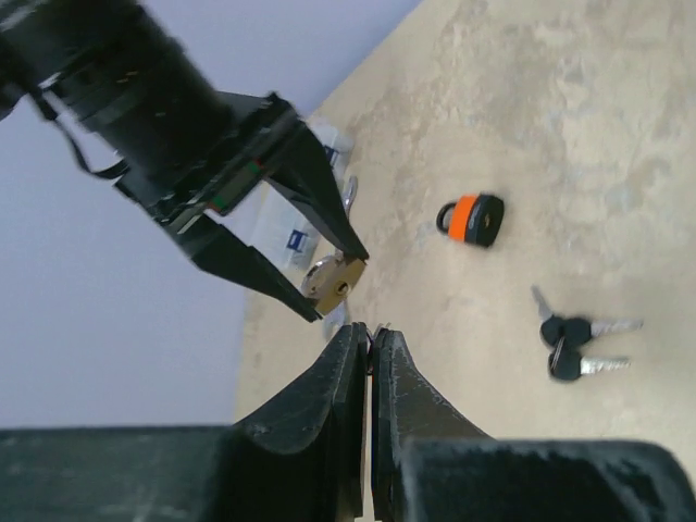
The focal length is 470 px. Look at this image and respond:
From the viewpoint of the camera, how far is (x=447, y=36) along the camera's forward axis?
1.779 ft

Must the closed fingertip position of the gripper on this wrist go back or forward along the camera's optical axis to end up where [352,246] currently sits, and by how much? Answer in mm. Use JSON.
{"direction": "forward", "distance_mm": 117}

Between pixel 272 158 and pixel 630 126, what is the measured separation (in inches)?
10.29

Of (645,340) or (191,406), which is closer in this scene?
(645,340)

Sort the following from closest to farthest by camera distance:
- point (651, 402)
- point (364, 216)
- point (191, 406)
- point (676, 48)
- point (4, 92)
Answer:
point (4, 92), point (651, 402), point (676, 48), point (364, 216), point (191, 406)

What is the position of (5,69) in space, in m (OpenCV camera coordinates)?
(-0.137, -0.077, 0.204)

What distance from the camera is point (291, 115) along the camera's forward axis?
9.09 inches

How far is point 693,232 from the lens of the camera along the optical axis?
0.263 metres

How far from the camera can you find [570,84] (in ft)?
1.223

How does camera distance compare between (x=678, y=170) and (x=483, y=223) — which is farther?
(x=483, y=223)

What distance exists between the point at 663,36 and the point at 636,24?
29 mm

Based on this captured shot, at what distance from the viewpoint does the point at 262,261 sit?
0.788ft

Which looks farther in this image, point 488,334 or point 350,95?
point 350,95

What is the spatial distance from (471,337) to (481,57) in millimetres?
297

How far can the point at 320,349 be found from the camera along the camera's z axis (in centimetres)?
57.5

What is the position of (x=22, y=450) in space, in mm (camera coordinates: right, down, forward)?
(-22, 13, 35)

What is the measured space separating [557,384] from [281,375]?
16.08 inches

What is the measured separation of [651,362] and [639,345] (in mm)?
13

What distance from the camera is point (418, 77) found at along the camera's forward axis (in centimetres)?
57.1

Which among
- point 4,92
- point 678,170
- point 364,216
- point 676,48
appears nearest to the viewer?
point 4,92

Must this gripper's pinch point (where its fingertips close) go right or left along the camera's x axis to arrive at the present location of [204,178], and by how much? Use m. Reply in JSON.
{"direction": "left", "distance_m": 0.073}

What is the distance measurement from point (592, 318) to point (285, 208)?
0.471 metres

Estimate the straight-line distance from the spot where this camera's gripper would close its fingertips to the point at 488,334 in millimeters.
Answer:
249

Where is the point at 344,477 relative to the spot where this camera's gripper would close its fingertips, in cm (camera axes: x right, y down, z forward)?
(-0.9, 1.2, -6.8)

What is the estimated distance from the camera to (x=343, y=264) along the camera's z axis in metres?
0.263

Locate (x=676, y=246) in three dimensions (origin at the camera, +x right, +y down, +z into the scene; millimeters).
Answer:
(205, -9, 269)

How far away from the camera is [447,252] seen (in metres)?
0.439
